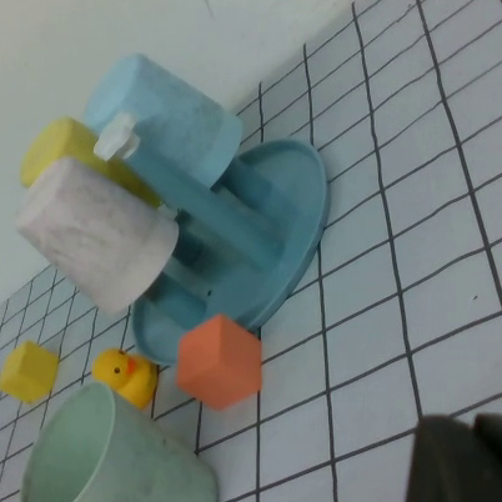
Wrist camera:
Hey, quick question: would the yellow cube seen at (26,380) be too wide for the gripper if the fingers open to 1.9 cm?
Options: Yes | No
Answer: Yes
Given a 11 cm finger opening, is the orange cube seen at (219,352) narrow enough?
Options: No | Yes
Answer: Yes
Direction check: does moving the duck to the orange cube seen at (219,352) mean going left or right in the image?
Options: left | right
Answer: right
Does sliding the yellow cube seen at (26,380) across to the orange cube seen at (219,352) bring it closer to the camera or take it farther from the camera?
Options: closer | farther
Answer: closer
